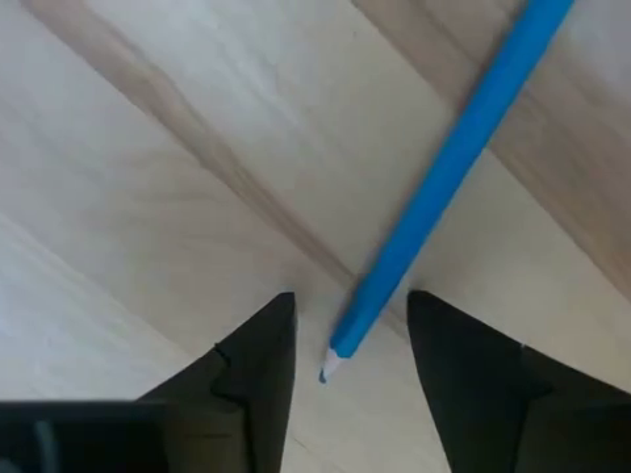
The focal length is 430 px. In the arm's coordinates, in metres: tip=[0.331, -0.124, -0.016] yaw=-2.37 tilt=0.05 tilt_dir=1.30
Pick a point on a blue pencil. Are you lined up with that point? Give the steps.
Blue pencil: pixel (518, 57)
Going straight down, the gripper lands at: (358, 314)
Error right in the picture ≈ 0.027 m
Error up in the picture ≈ 0.061 m
Picture right, in the arm's axes = (cos(yaw), sin(yaw)) = (cos(-2.37), sin(-2.37)) = (-0.717, -0.697)
Picture up, in the arm's axes = (-sin(yaw), cos(yaw)) = (0.697, -0.717)
Move = error right × picture right + error up × picture up = 0.027 × (-0.717, -0.697) + 0.061 × (0.697, -0.717) = (0.023, -0.063) m
Goal = tip + move = (0.331, -0.124) + (0.023, -0.063) = (0.354, -0.187) m
Length of the move = √(0.023² + (-0.063)²) = 0.067 m
Lined up (within 0.02 m)? 0.067 ≥ 0.02, so no
